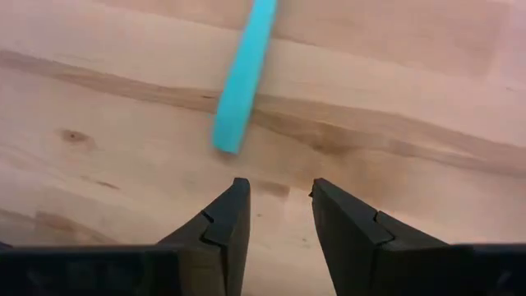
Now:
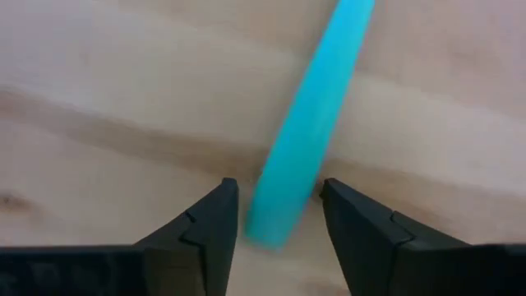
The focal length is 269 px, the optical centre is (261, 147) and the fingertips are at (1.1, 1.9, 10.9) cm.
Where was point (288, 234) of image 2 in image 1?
[238, 142]
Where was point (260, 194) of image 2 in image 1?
[220, 118]
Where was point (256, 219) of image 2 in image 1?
[217, 130]
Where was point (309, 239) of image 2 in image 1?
[257, 152]
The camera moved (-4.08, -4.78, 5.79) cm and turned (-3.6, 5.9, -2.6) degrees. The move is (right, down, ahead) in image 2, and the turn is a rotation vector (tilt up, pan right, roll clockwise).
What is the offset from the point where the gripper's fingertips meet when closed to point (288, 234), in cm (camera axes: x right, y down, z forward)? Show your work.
Same point in image 1: (238, 142)
Lens distortion: small
With the camera's turn undone = (238, 142) rotated by (3.6, -5.9, 2.6) degrees = (210, 123)
Parallax in y = 123 − 234 = -111 px
Pixels from centre = 123 − 147 = -24 px
Depth = (focal length × move down − pixels from centre × move ahead) / parallax = (269 × (-4.78) − (-24) × 5.79) / (-111) = (-1285.82 − (-138.96)) / (-111) = -1146.86 / (-111) = 10.3 cm
Right of the camera = (x − centre x) × depth / focal length = (288 − 261) × 10.3 / 269 = 1.0 cm
Down from the camera = (y − centre y) × depth / focal length = (234 − 147) × 10.3 / 269 = 3.3 cm
Offset = (right, down, depth) − fingertips = (1.0, 3.3, 10.3) − (1.1, 1.9, 10.9) = (-0.1, 1.4, -0.6) cm
If I closed now, would that point be between the fingertips? maybe
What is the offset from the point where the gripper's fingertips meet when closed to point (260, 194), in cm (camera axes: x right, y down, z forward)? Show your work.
Same point in image 1: (220, 118)
Lens distortion: small
With the camera's turn undone = (220, 118) rotated by (3.6, -5.9, 2.6) degrees = (192, 97)
Parallax in y = 97 − 194 = -97 px
Pixels from centre = 97 − 147 = -50 px
Depth = (focal length × move down − pixels from centre × move ahead) / parallax = (269 × (-4.78) − (-50) × 5.79) / (-97) = (-1285.82 − (-289.5)) / (-97) = -996.32 / (-97) = 10.3 cm
Right of the camera = (x − centre x) × depth / focal length = (260 − 261) × 10.3 / 269 = 0.0 cm
Down from the camera = (y − centre y) × depth / focal length = (194 − 147) × 10.3 / 269 = 1.8 cm
Offset = (right, down, depth) − fingertips = (0.0, 1.8, 10.3) − (1.1, 1.9, 10.9) = (-1.1, -0.1, -0.6) cm
If I closed now, would that point be between the fingertips? yes
